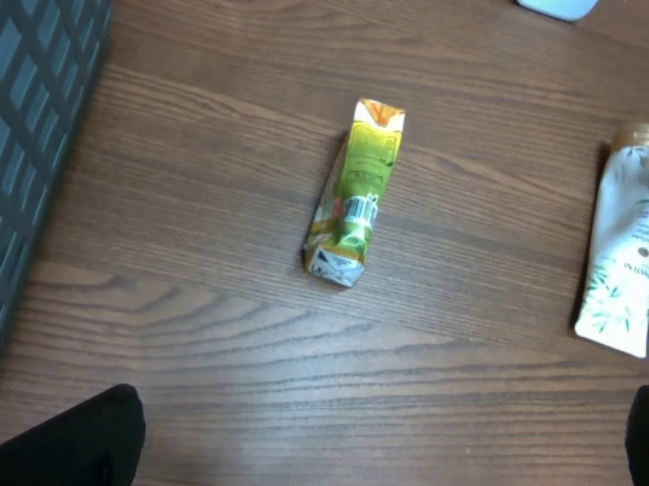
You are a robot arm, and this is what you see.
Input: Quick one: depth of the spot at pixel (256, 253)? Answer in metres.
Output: The camera is separated from the spot at pixel (256, 253) by 0.353 m.
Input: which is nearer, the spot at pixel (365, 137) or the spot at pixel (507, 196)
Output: Looking at the spot at pixel (365, 137) and the spot at pixel (507, 196), what sits nearer the lens is the spot at pixel (365, 137).
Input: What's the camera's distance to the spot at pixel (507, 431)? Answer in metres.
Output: In camera coordinates, the spot at pixel (507, 431) has a depth of 0.341 m.
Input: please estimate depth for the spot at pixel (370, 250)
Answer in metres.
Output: The depth of the spot at pixel (370, 250) is 0.368 m.
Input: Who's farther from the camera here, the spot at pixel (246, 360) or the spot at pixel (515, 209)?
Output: Of the spot at pixel (246, 360) and the spot at pixel (515, 209), the one with the larger depth is the spot at pixel (515, 209).
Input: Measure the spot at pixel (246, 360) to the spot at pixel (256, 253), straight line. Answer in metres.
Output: Straight-line distance, the spot at pixel (246, 360) to the spot at pixel (256, 253): 0.078 m.
